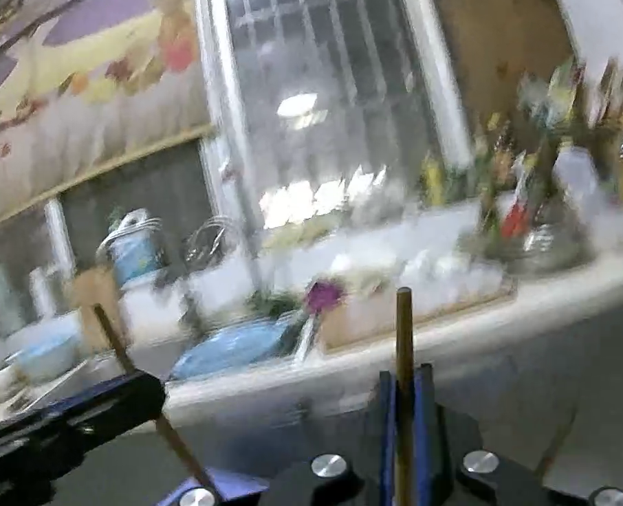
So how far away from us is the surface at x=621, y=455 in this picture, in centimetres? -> approximately 68.1 cm
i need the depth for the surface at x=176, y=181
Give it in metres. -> approximately 1.320 m
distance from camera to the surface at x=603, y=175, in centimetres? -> approximately 90.1 cm
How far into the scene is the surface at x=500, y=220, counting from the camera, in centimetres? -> approximately 111.1 cm
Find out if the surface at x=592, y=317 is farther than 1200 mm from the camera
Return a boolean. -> false
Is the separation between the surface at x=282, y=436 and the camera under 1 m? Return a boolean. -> true
